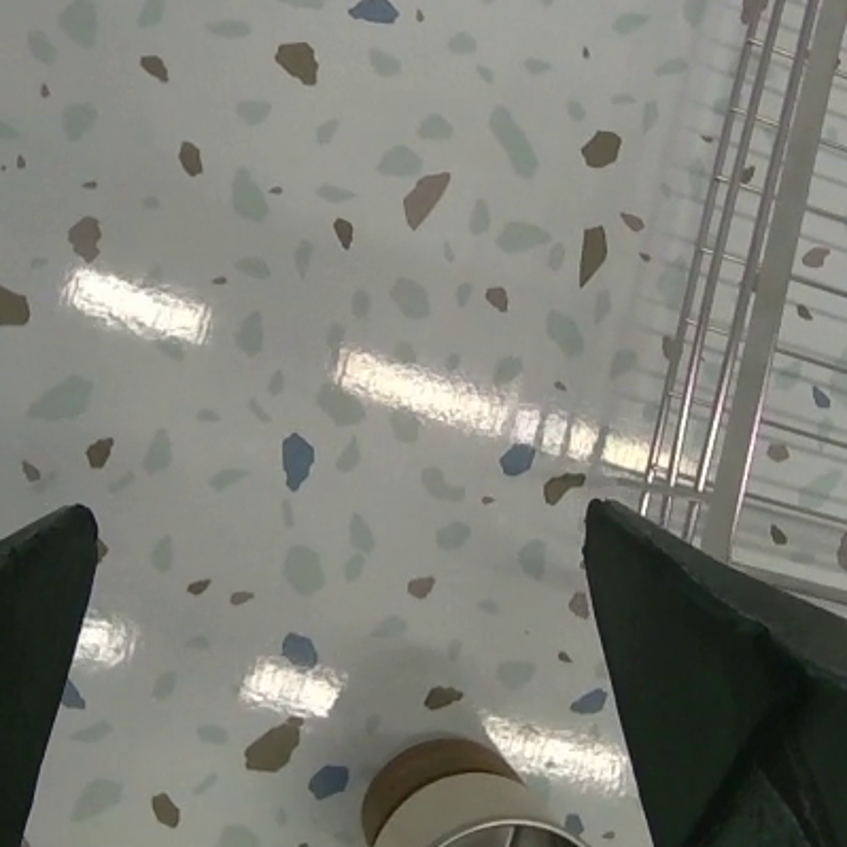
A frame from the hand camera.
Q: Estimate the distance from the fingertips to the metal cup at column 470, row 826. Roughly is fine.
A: 148 millimetres
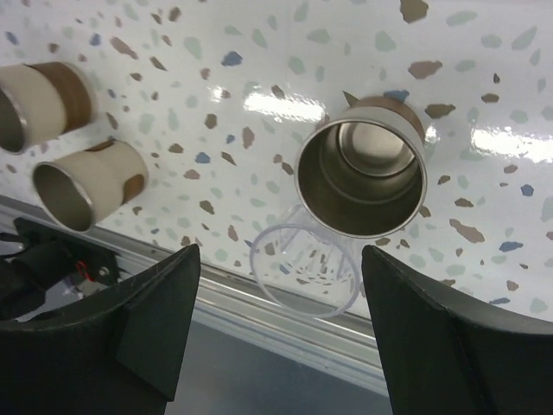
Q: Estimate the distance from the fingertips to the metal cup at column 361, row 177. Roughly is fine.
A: 153 millimetres
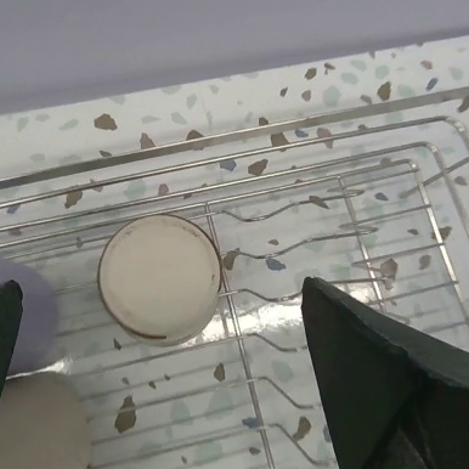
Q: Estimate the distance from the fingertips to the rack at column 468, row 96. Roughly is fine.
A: 262 millimetres
